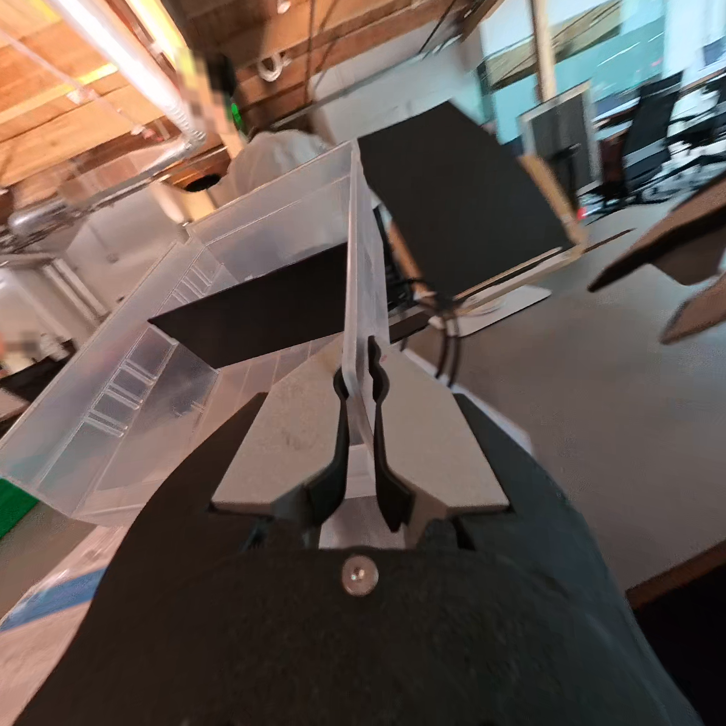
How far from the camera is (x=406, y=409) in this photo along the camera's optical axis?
89 mm

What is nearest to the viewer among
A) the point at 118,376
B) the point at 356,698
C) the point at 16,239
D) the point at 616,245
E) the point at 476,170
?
the point at 356,698

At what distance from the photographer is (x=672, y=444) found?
0.300m

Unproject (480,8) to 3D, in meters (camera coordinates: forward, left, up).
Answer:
(4.985, -1.922, 5.802)

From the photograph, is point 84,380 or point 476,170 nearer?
point 84,380

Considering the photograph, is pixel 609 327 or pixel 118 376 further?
pixel 609 327

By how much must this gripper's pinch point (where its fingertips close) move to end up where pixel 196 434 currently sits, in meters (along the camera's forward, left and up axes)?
(0.117, 0.147, -0.078)

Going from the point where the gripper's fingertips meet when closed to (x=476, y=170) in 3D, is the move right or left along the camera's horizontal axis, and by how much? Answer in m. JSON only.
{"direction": "right", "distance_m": 0.226}

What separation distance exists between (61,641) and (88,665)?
1.869 feet

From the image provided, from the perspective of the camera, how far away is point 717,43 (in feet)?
13.773

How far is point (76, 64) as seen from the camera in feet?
9.378

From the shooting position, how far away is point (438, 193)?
598 millimetres

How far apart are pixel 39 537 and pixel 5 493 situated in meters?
0.196

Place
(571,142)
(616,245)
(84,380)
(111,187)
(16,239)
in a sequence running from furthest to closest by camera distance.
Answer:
(16,239) → (111,187) → (571,142) → (616,245) → (84,380)

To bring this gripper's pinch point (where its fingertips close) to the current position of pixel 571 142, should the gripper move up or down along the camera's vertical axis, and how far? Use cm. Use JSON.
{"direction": "up", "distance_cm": 68.6}

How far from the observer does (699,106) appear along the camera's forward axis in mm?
2826

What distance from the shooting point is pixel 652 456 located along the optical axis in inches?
11.74

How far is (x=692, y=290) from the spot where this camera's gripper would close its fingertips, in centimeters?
62.2

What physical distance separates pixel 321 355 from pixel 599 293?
2.195 feet

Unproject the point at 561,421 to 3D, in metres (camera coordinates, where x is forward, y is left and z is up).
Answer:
(0.372, -0.242, -0.072)

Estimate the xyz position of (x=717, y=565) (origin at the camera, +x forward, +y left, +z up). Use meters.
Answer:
(0.219, -0.255, -0.146)

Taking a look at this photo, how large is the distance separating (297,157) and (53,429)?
5.608 ft

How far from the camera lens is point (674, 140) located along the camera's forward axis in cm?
277.0

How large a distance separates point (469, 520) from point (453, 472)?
1.1 cm

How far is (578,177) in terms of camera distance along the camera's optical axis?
1008mm

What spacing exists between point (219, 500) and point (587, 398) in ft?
1.473

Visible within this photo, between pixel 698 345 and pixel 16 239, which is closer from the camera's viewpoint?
pixel 698 345
